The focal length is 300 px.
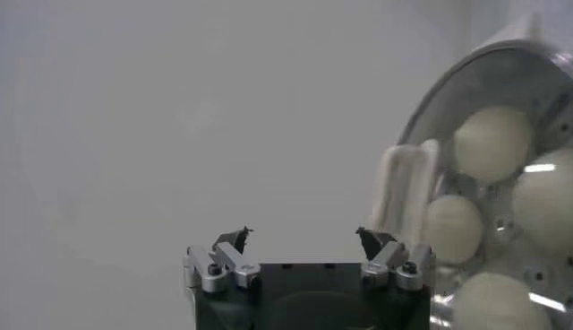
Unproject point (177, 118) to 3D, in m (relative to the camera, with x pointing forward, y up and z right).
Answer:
(0.569, 0.092, -0.213)

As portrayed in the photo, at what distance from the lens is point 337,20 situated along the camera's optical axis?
0.658 m

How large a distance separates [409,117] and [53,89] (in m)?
0.701

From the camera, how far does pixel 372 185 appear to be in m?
0.612

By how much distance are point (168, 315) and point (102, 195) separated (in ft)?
0.827

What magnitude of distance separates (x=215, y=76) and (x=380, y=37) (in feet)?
1.246

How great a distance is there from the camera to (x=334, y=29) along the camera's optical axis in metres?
0.653

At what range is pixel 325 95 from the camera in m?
0.625

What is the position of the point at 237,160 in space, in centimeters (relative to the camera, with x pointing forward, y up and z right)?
(58.2, 1.2, -9.9)

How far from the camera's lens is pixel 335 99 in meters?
0.626

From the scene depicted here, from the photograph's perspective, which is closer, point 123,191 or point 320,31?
point 123,191

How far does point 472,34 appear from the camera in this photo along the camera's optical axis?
26.99 inches

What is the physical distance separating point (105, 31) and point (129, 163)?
0.250m

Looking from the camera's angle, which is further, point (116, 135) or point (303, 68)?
point (303, 68)

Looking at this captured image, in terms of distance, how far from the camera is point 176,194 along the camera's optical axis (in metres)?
0.560

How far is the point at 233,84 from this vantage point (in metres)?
0.594

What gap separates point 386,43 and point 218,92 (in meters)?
0.391

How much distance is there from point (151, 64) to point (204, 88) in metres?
0.109

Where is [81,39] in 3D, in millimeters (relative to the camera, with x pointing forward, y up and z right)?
(540, 235, -381)

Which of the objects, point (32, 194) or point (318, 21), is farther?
point (318, 21)

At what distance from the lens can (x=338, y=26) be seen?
2.152ft
